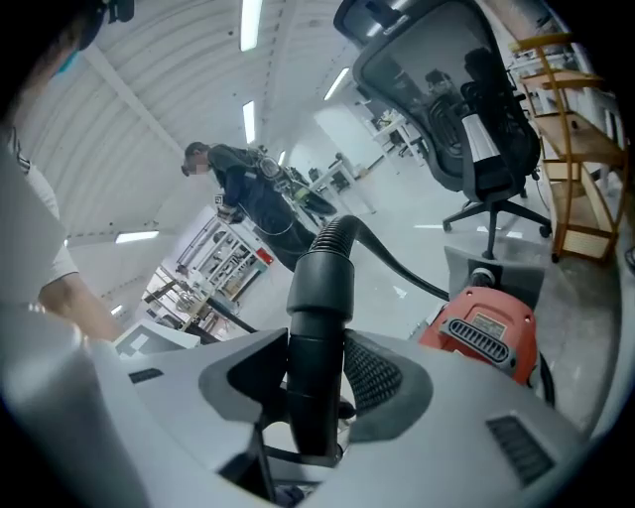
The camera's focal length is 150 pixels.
Q: Determine whether pixel column 221, row 282 is positioned at a distance of less than 18 feet from the camera.
A. Yes
B. No
A: A
Q: Camera-to-pixel column 367, row 316 range?
A. 1.6 feet
B. 9.1 feet
C. 5.1 feet
D. 2.8 feet
A: D
Q: Pixel column 241, row 257 is how far from the camera?
A. 6.5 feet
B. 12.8 feet
C. 9.1 feet
A: B
Q: What's the distance from my viewpoint to pixel column 207, row 313?
A. 3.6 feet
B. 6.4 feet
C. 11.5 feet
A: C
Q: Ranking pixel column 240, row 132 and pixel column 317, row 121 by distance from the camera, which comes out farther?
A. pixel column 240, row 132
B. pixel column 317, row 121
A: B
Q: What is the direct line distance between pixel column 367, row 316 and pixel column 221, row 282?
A. 7.1 feet
B. 3.8 feet
C. 13.4 feet
A: C
Q: In three-dimensional space, how far apart are pixel column 207, row 313 and pixel column 240, row 132?
A. 15.1 feet
B. 7.4 feet
C. 3.6 feet
A: A
Q: is pixel column 206, row 180 further away than 4 feet from cam
A. No
B. Yes
A: B
